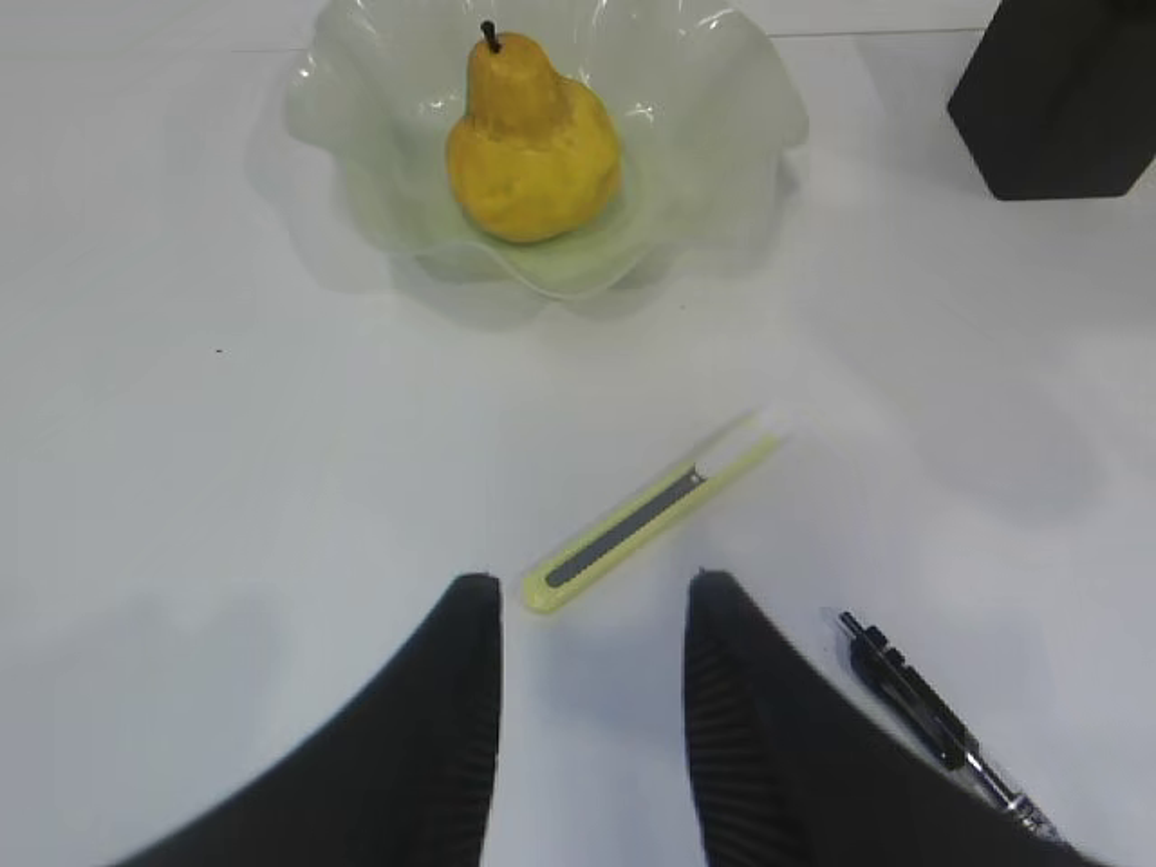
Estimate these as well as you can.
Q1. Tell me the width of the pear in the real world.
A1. about 69 millimeters

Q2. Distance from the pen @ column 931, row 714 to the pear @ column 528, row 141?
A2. about 254 millimeters

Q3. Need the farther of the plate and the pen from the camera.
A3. the plate

